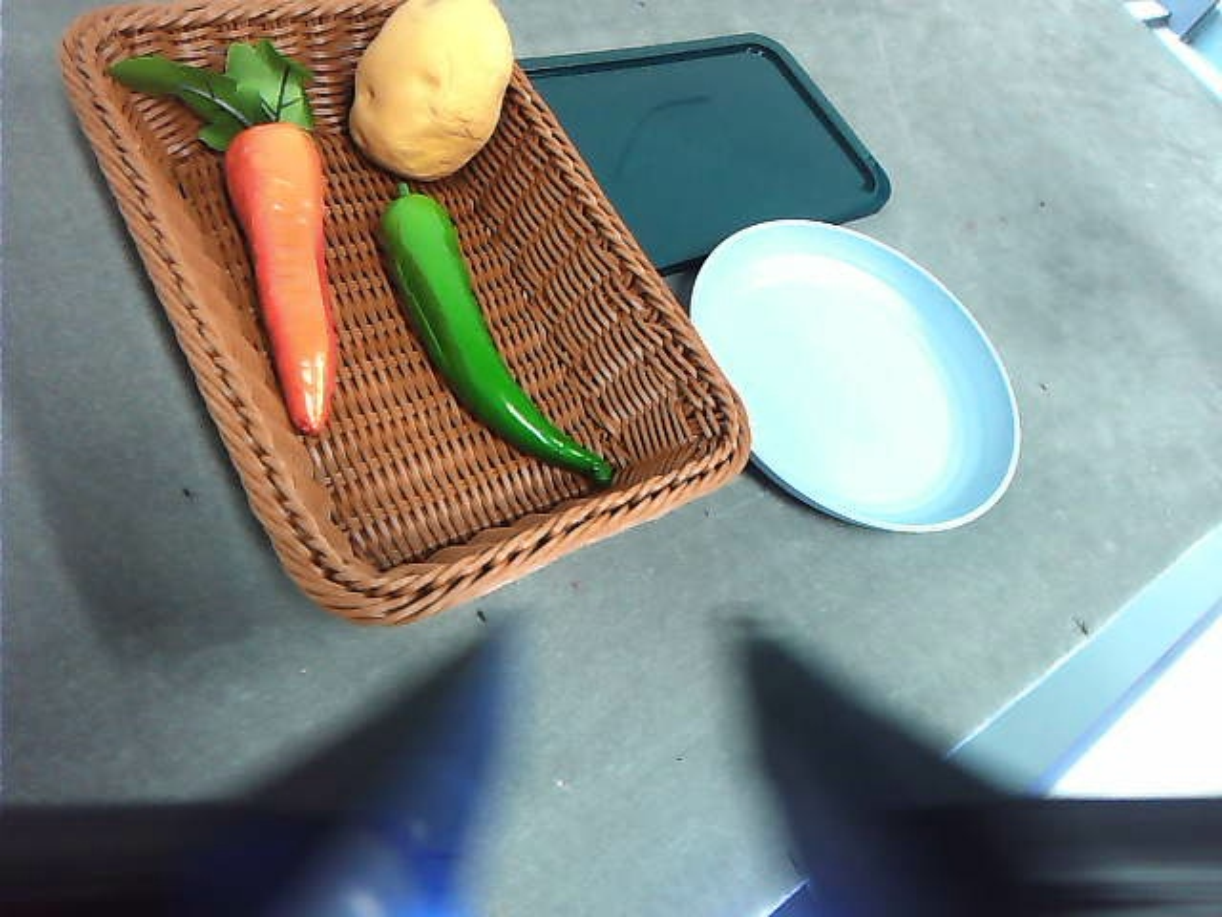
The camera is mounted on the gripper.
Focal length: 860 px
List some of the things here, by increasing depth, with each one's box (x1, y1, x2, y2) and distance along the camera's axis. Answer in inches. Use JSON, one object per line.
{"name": "brown wicker basket", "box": [61, 0, 748, 623], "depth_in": 13.9}
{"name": "orange carrot", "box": [225, 122, 338, 434], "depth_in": 14.4}
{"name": "green chili pepper", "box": [382, 185, 615, 485], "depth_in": 15.0}
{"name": "yellow potato", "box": [349, 0, 514, 180], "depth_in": 15.2}
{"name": "light blue plate", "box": [691, 220, 1020, 531], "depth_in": 19.3}
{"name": "dark green tray", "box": [521, 34, 890, 271], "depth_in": 21.5}

